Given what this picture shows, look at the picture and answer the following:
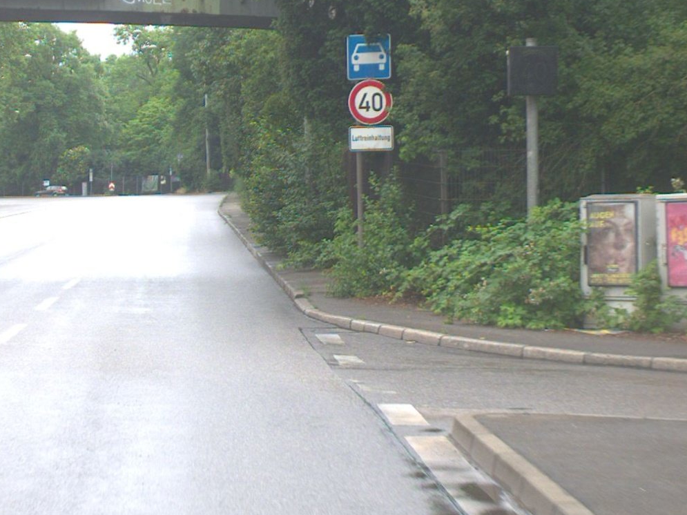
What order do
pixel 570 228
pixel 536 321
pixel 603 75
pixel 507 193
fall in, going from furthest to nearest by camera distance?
pixel 507 193
pixel 603 75
pixel 570 228
pixel 536 321

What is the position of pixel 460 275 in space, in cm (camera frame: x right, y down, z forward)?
(145, 21, 2934)

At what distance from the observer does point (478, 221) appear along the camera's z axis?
2943 centimetres

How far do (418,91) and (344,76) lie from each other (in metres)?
1.13

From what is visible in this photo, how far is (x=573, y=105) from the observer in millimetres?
29306

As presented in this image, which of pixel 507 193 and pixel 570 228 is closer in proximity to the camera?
pixel 570 228

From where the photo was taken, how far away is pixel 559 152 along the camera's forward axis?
92.3 ft

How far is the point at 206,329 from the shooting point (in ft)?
84.5

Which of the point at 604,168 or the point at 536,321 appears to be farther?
the point at 604,168

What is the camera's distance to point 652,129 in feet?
93.1

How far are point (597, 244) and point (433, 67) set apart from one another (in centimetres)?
520

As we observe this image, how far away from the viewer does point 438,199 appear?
35226 millimetres

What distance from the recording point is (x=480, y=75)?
29583 mm

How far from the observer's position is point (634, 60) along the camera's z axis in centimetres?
3018

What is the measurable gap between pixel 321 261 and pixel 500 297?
1221cm

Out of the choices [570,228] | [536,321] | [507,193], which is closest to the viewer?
[536,321]

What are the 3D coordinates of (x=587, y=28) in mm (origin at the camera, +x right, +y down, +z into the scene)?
(3020, -2819, 29491)

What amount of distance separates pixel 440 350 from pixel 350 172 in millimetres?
15242

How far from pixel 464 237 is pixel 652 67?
123 inches

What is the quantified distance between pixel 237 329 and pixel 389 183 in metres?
8.91

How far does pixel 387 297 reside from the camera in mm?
30167

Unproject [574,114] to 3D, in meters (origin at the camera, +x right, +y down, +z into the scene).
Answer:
(2.84, -1.76, 29.29)
